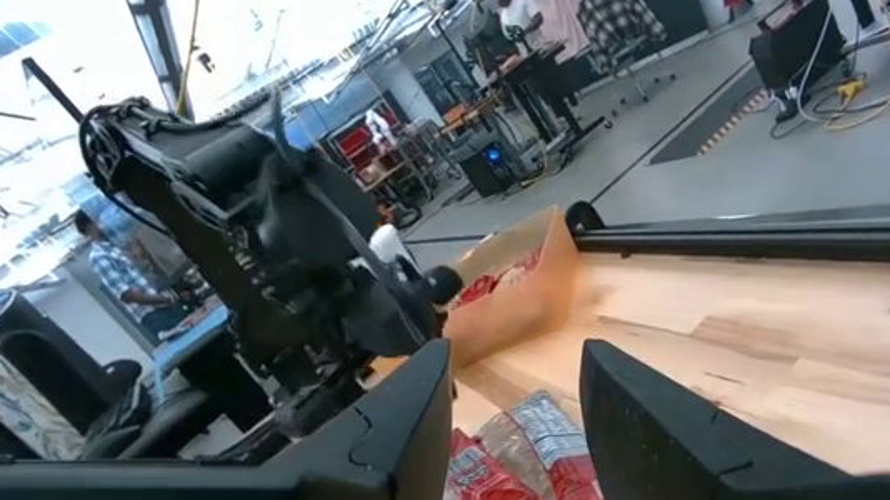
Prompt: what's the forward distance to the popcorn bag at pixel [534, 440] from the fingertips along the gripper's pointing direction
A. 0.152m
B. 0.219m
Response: B. 0.219m

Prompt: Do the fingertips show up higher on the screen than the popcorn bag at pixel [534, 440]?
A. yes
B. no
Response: A. yes

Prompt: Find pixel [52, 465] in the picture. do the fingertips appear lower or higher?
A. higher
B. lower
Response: A. higher

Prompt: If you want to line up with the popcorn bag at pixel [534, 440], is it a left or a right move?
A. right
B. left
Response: A. right

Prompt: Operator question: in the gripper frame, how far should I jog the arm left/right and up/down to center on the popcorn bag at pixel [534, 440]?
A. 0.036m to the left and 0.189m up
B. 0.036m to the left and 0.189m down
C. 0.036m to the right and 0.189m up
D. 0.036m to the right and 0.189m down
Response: D. 0.036m to the right and 0.189m down

